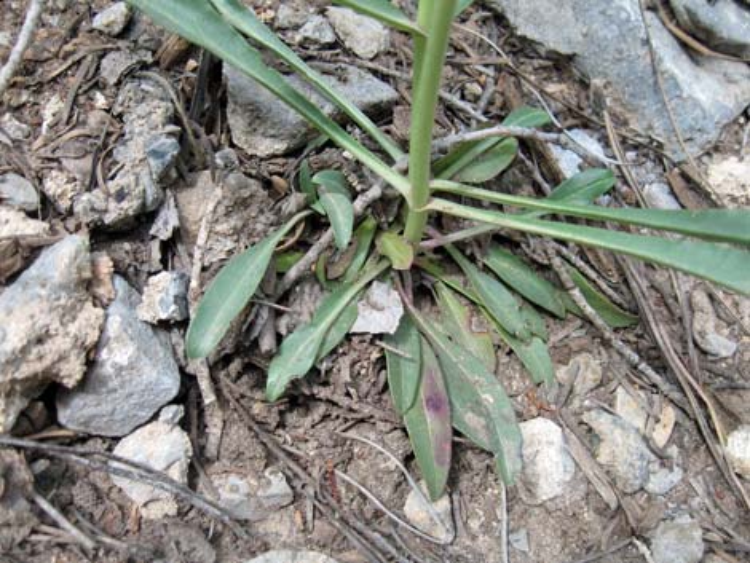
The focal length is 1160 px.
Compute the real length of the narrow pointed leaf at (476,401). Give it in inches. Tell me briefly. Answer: Looks like 2.6 inches.
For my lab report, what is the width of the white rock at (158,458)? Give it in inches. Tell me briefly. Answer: I'd put it at 1.2 inches.
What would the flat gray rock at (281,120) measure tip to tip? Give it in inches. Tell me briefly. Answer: Estimated 2.4 inches.
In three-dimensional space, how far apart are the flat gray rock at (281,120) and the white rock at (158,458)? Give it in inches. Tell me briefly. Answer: They're about 5.1 inches apart.
